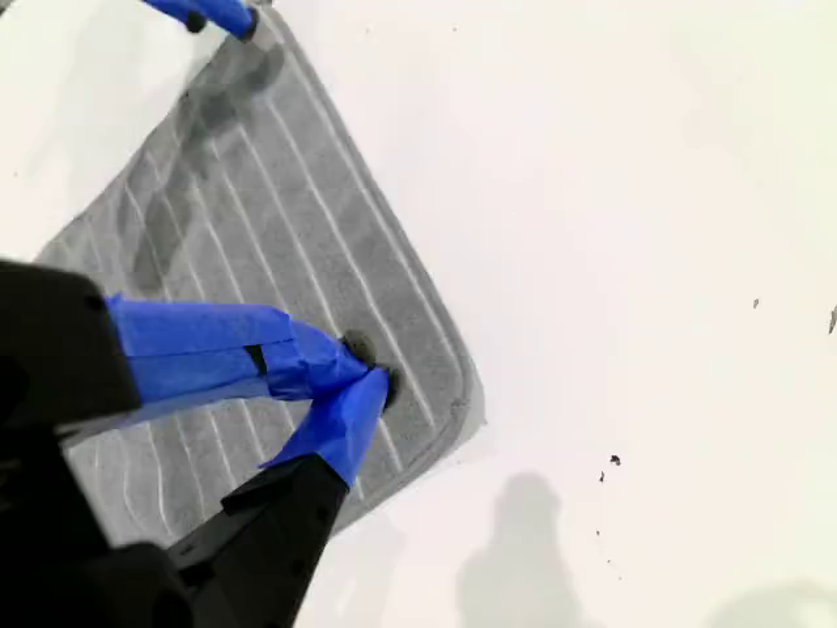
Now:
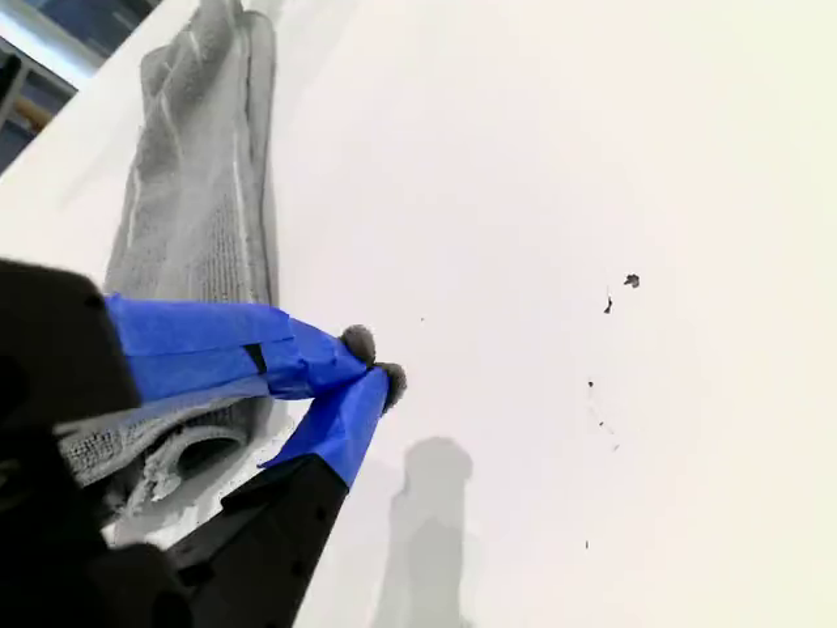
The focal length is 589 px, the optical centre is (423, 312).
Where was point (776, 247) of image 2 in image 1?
[704, 454]
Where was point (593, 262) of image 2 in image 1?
[586, 439]
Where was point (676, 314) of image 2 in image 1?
[646, 490]
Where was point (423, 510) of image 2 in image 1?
[490, 607]
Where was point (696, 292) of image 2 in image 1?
[657, 476]
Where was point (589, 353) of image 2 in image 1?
[591, 509]
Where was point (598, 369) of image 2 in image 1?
[599, 521]
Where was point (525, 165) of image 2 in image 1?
[523, 345]
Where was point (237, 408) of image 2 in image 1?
hidden
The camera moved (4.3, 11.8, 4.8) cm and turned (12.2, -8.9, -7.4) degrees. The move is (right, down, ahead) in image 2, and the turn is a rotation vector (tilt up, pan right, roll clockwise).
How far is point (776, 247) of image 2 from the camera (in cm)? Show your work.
Match in image 1: (704, 454)
Lens distortion: small
With the camera's turn undone = (704, 454) rotated by (-12.2, 8.9, 7.4) degrees = (825, 668)
Shift in y = 668 - 247 = 421 px
Pixels from centre = 668 - 312 = 356 px
Depth = (focal length · move down - pixels from centre · move ahead) / shift = (589 · 11.8 - 356 · 4.8) / 421 = (6950.2 - 1708.8) / 421 = 5241.4 / 421 = 12.4 cm
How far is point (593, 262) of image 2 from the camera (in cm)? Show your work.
Match in image 1: (586, 439)
Lens distortion: small
With the camera's turn undone = (586, 439) rotated by (-12.2, 8.9, 7.4) degrees = (678, 621)
Shift in y = 621 - 262 = 359 px
Pixels from centre = 621 - 312 = 309 px
Depth = (focal length · move down - pixels from centre · move ahead) / shift = (589 · 11.8 - 309 · 4.8) / 359 = (6950.2 - 1483.2) / 359 = 5467 / 359 = 15.2 cm
